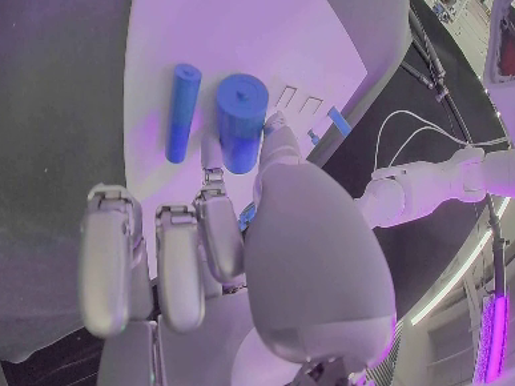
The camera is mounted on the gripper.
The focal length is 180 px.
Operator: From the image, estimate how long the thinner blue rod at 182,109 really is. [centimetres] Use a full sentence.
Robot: The span of the thinner blue rod at 182,109 along its longest direction is 4.9 centimetres.
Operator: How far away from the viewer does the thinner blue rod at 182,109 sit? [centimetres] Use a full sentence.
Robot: The distance between the camera and the thinner blue rod at 182,109 comes out to 8.5 centimetres.
